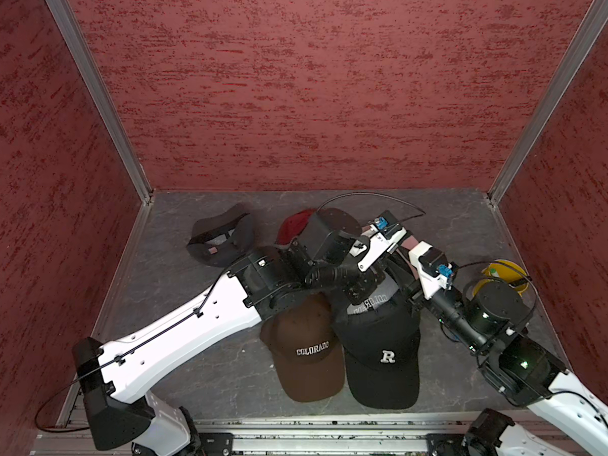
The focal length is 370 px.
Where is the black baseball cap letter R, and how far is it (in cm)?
(387, 374), 84.8 cm
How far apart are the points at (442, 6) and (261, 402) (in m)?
0.97
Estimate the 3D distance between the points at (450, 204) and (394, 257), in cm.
67.3
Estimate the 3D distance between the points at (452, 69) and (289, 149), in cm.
49.1
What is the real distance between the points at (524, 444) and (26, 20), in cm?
121.9
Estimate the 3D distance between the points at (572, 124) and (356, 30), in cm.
59.6
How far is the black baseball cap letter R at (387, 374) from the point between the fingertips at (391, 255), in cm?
34.7
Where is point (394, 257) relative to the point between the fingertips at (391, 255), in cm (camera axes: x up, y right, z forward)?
-0.3, -0.2, -2.5
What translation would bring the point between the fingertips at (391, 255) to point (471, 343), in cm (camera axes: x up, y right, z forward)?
-12.2, 9.1, -11.5
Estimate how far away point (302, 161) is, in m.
1.17
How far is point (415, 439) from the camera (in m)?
0.79
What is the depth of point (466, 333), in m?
0.55
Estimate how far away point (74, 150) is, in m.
0.89
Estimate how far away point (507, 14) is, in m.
0.83
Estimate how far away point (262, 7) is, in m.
0.81
